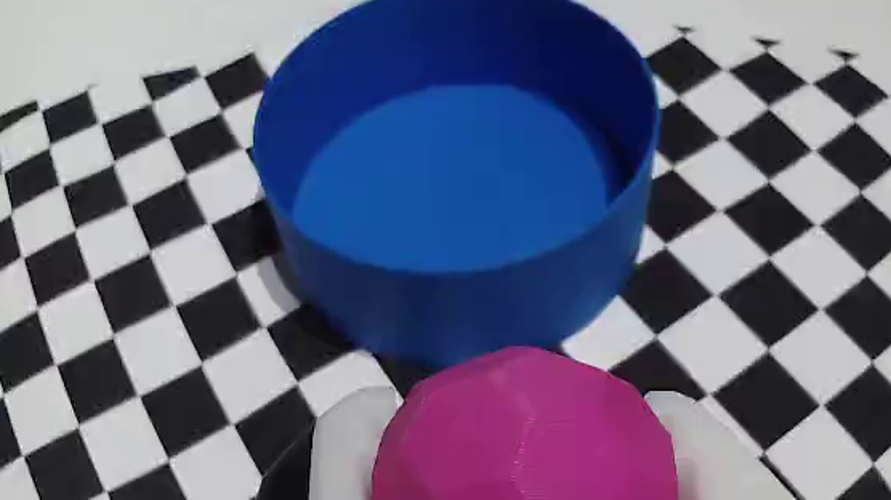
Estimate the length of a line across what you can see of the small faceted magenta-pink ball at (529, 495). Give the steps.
Real size ≈ 3.3 cm
Edge pixels: (372, 495), (675, 495)
Size in pixels = 675 - 372 = 303 px
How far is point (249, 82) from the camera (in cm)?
26.6
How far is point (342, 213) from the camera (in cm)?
23.7
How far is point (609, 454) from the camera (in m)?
0.088
